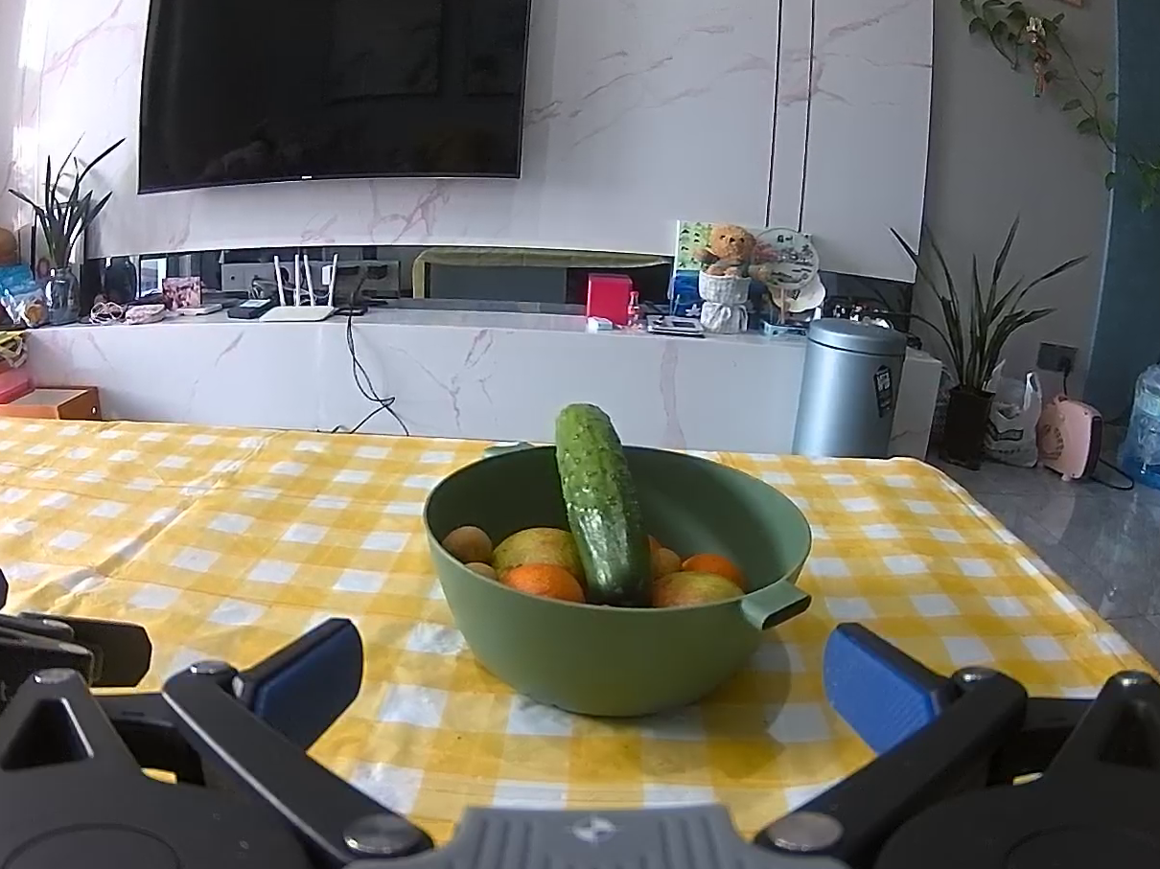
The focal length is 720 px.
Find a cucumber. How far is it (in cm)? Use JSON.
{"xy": [603, 520], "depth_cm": 34.7}
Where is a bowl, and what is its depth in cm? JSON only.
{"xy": [608, 664], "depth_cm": 28.9}
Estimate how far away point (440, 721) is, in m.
0.316
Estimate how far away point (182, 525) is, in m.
0.474
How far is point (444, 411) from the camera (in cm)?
186.0
